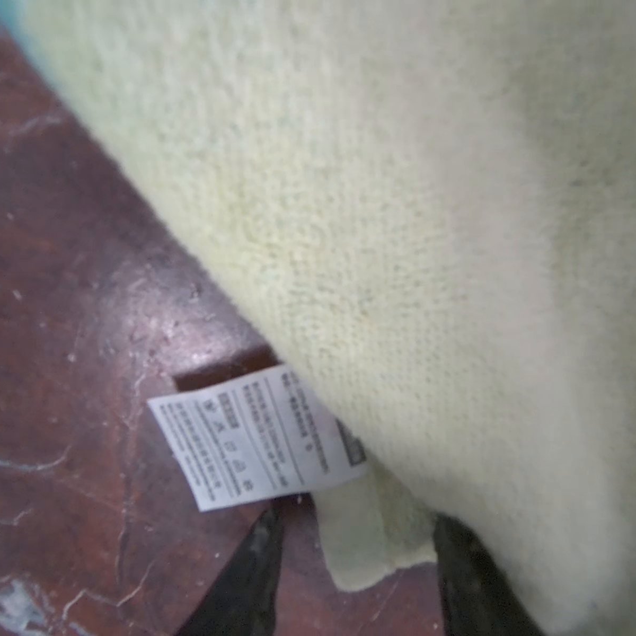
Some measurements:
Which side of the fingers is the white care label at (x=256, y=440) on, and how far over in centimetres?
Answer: left 2.3
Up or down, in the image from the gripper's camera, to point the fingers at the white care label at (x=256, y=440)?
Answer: up
